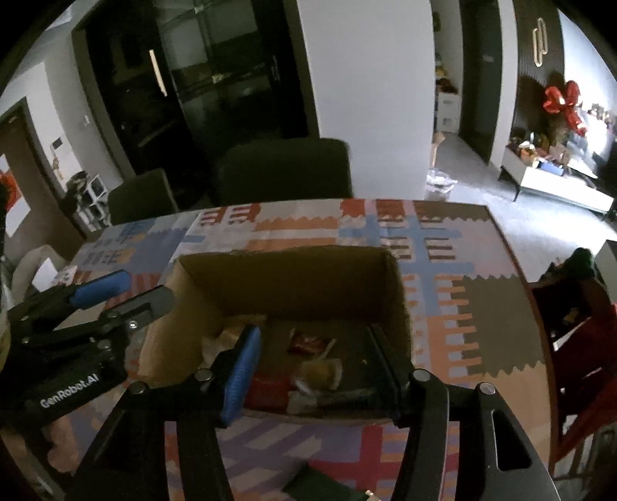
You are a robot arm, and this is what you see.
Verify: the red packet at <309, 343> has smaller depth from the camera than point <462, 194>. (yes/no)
yes
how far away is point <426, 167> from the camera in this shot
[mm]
approx. 1153 millimetres
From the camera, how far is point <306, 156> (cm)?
approx. 53.5 centimetres
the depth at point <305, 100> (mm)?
approx. 946 millimetres
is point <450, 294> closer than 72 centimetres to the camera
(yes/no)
yes
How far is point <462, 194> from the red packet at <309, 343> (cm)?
approx. 193.3 centimetres
